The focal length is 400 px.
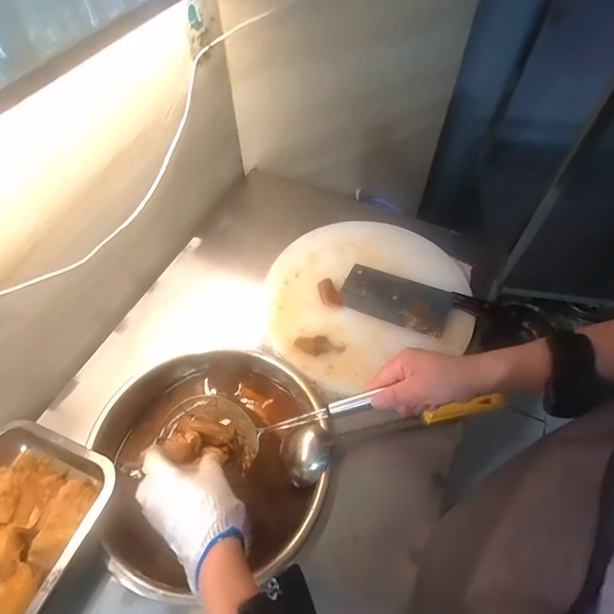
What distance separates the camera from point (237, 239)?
2.855 feet

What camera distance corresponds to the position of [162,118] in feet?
2.36

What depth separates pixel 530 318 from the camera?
1.40 m

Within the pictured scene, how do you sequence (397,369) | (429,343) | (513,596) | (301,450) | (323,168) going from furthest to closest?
1. (323,168)
2. (429,343)
3. (301,450)
4. (397,369)
5. (513,596)

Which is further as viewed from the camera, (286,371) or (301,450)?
(286,371)

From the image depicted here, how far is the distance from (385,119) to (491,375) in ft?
2.96

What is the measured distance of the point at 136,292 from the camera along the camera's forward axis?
736 millimetres

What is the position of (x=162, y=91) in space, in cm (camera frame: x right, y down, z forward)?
(-24.6, -36.7, 69.0)

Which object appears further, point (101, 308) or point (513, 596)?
point (101, 308)

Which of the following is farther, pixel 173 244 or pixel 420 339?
pixel 173 244

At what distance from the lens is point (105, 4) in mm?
926

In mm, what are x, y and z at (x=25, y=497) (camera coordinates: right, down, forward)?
(-362, 245, 520)

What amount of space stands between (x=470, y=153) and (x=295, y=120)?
62.9 centimetres

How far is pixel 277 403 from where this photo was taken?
68.7 cm

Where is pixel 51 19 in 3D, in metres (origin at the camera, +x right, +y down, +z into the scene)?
(-0.630, -0.708, 0.998)

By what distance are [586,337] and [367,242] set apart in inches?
17.80

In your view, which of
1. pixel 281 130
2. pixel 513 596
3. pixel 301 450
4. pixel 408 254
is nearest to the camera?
pixel 513 596

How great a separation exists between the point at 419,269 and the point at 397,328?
0.14m

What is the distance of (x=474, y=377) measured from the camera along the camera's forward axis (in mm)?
430

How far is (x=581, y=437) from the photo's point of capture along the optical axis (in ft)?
0.95

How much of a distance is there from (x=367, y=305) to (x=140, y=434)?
0.45 meters

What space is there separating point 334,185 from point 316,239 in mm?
507

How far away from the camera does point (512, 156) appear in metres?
1.35
